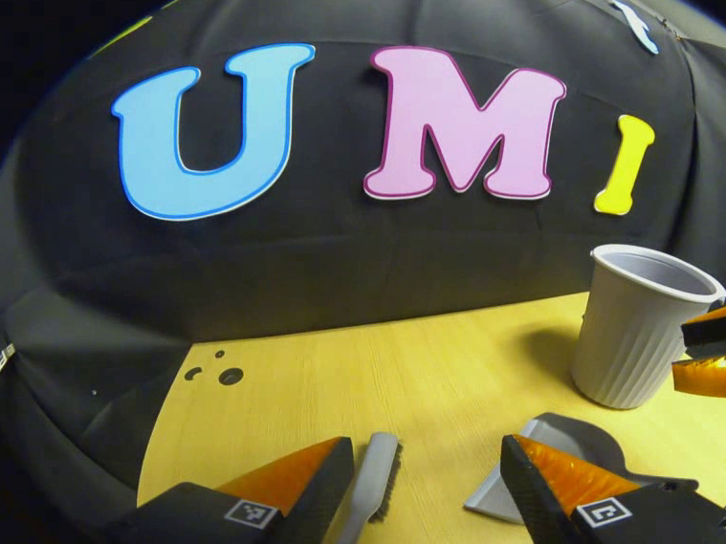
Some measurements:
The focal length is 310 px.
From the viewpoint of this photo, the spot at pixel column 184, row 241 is 0.508 m away.
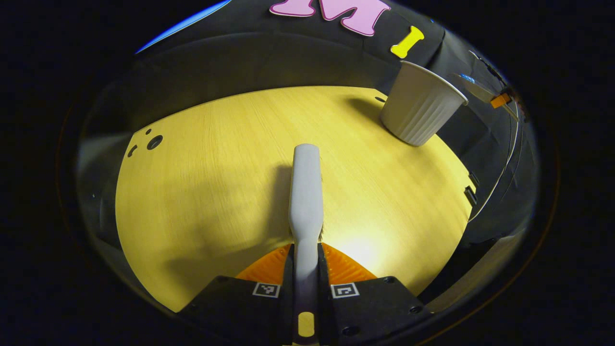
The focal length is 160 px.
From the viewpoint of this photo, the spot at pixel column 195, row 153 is 0.246 m away.
